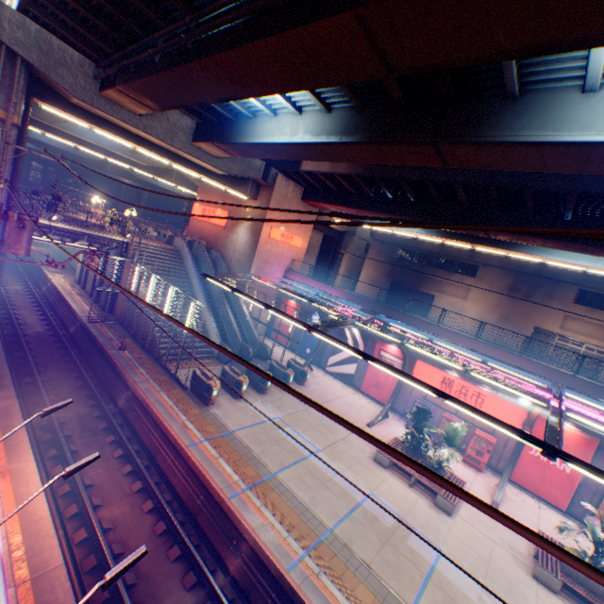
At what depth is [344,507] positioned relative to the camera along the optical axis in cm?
1196

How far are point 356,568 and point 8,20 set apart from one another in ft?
83.9

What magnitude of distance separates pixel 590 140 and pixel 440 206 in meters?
13.3

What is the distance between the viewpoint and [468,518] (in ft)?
44.5

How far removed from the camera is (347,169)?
21.6 meters

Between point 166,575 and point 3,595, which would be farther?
point 166,575

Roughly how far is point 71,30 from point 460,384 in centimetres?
2809

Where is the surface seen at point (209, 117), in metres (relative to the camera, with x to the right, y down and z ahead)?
(-5.59, -11.09, 18.16)

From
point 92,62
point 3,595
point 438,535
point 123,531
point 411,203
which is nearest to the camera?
point 3,595

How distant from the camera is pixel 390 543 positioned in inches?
432

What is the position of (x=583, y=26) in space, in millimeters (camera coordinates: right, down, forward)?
(4686, -4576, 5023)

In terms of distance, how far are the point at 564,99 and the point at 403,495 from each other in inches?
610

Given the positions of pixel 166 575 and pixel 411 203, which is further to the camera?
pixel 411 203

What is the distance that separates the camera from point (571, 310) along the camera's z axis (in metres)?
32.1

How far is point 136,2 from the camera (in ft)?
33.0

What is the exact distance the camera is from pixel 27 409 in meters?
13.8

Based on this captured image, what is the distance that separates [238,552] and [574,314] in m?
38.6

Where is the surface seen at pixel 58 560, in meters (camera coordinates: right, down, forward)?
(-6.04, 6.39, 7.48)

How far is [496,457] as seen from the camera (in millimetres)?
18219

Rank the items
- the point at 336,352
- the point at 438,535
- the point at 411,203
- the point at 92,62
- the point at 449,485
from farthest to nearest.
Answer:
the point at 336,352
the point at 411,203
the point at 92,62
the point at 438,535
the point at 449,485

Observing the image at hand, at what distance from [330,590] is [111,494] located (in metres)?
8.08

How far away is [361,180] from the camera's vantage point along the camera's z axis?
878 inches
